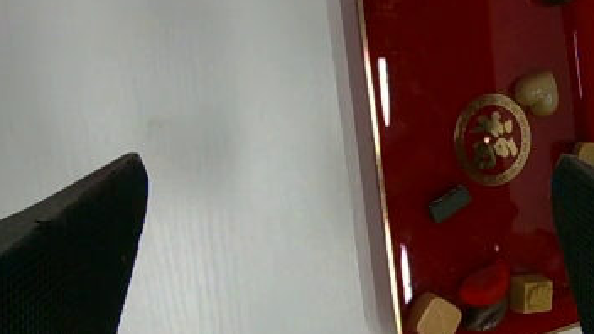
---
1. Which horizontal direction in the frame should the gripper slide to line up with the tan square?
right
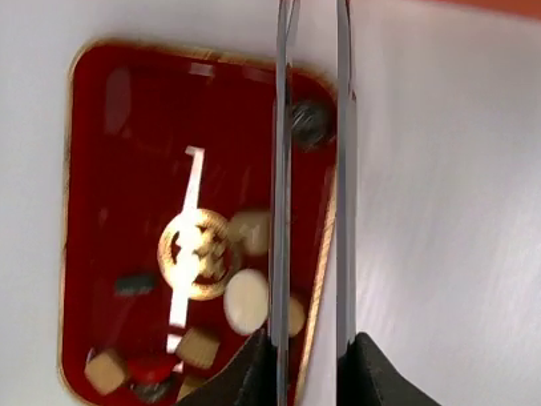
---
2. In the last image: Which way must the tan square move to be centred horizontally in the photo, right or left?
right
